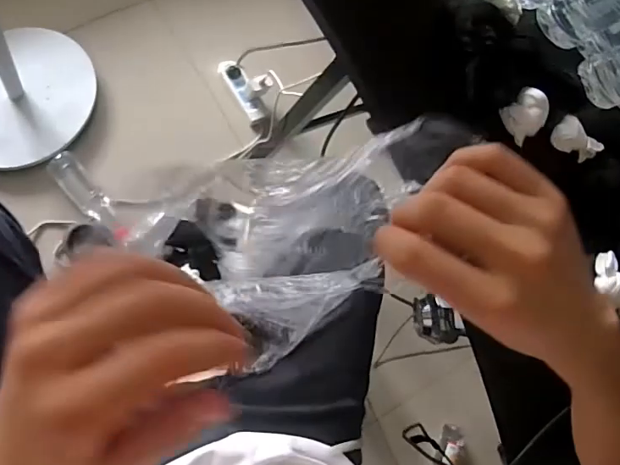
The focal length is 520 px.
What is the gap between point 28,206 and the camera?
0.994m

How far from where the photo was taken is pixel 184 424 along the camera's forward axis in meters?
0.182

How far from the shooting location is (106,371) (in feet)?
0.532

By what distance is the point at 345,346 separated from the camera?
608 mm

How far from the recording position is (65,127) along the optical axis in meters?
1.034

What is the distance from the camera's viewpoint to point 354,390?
2.000 feet
